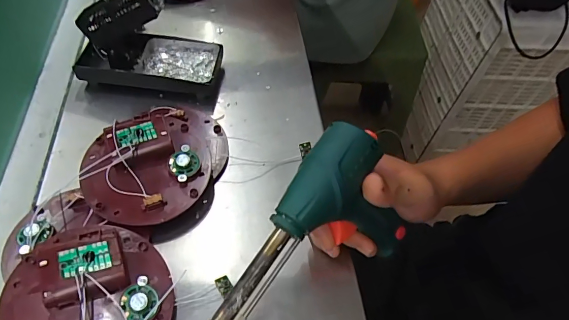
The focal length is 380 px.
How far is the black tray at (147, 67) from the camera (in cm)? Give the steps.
Edge pixels: (80, 54), (222, 75)
Real size ~ 17.4 cm
Size in pixels = sqrt((222 - 80)**2 + (75 - 54)**2) = 144 px
Depth = focal length * real size / size in pixels = 380 * 17.4 / 144 = 45.9 cm
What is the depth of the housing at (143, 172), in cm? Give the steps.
Edge pixels: (79, 170), (212, 170)
Real size ~ 12.8 cm
Size in pixels = 212 - 79 = 133 px
Depth = focal length * real size / size in pixels = 380 * 12.8 / 133 = 36.6 cm
